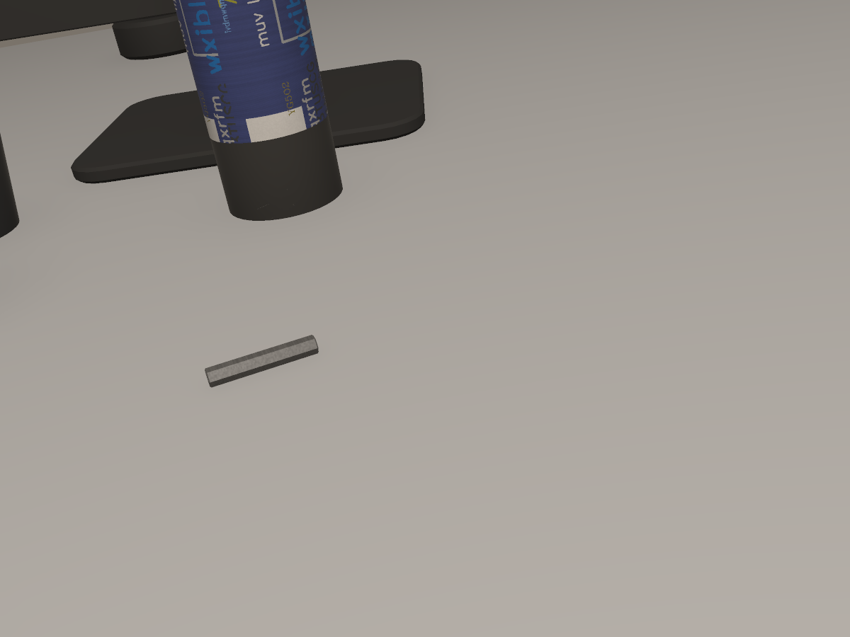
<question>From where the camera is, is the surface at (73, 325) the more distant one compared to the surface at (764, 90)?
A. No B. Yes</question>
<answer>A. No</answer>
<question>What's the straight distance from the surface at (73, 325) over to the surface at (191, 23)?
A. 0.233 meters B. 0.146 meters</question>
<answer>B. 0.146 meters</answer>
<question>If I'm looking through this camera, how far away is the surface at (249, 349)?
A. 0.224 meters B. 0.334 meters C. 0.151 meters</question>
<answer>B. 0.334 meters</answer>
